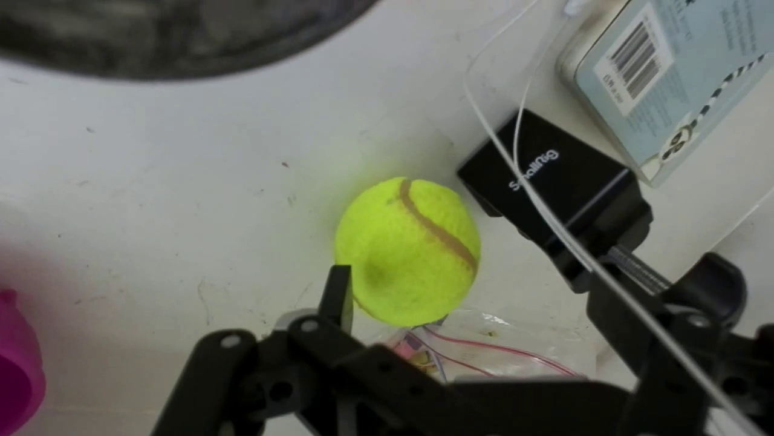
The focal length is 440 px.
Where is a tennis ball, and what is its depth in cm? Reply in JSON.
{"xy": [407, 252], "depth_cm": 16.5}
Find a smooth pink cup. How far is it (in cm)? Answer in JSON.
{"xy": [19, 345], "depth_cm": 13.2}
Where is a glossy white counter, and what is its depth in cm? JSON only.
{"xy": [212, 157], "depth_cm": 15.7}
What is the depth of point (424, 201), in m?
0.170
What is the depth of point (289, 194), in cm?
18.2
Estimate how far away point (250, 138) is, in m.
0.160
